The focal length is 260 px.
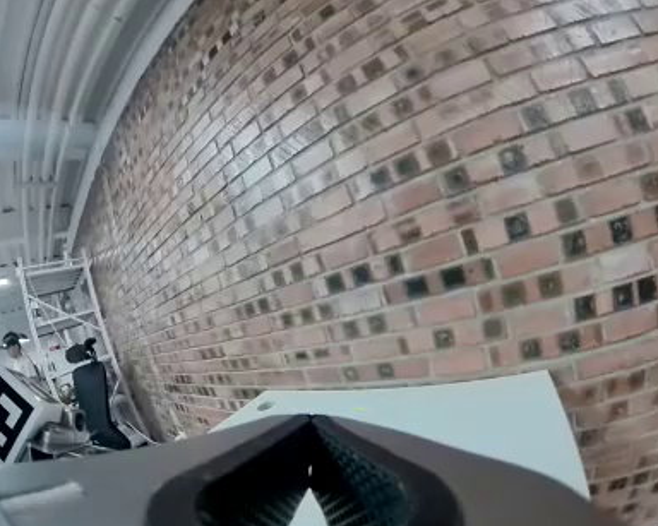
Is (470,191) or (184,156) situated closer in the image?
(470,191)

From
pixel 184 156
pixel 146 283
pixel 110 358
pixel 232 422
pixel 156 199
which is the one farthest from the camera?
pixel 110 358

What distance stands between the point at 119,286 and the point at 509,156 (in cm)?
201.7

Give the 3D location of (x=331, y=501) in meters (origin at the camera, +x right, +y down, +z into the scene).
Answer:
(0.002, 0.090, 0.075)

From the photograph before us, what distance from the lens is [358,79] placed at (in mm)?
529

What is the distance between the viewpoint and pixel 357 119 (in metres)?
0.55

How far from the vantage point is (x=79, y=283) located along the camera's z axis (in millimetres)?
2027

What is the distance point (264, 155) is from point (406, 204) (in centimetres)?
41.1

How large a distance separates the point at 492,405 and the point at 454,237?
32.0 centimetres

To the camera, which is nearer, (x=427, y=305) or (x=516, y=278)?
(x=516, y=278)

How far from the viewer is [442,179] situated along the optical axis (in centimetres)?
47.8

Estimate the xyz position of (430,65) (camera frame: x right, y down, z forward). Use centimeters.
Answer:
(20.9, -40.5, 45.2)

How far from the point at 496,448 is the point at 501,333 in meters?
0.23

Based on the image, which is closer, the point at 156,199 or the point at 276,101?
the point at 276,101

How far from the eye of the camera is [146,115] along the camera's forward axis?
39.37 inches

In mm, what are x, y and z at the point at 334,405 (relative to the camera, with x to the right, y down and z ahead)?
(18, 350, 581)

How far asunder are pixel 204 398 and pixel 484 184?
1.30 metres

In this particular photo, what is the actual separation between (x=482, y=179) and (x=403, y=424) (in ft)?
1.59

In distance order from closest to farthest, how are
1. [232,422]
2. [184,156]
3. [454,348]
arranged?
1. [454,348]
2. [232,422]
3. [184,156]

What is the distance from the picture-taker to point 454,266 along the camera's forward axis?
19.11 inches

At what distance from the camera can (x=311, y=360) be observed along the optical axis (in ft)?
2.26

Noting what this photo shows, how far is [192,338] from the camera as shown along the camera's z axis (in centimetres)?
99.2

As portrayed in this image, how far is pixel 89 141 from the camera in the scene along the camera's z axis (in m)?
1.53
